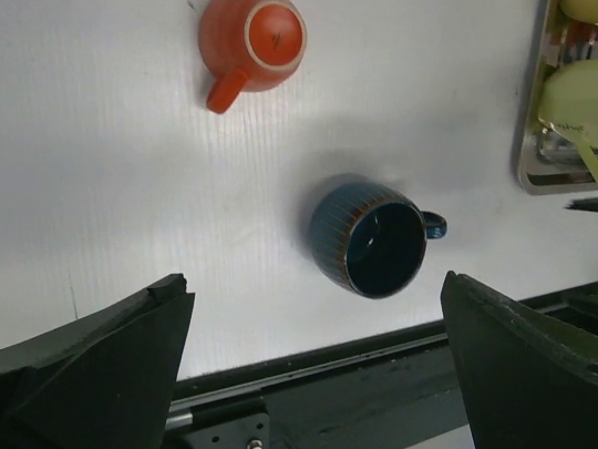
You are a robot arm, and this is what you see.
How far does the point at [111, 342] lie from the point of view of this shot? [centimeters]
9
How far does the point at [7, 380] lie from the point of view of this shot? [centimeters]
7
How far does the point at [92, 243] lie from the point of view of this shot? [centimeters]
29
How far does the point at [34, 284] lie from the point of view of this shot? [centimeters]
28
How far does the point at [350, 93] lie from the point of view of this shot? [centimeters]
33
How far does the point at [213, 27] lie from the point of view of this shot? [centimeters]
26
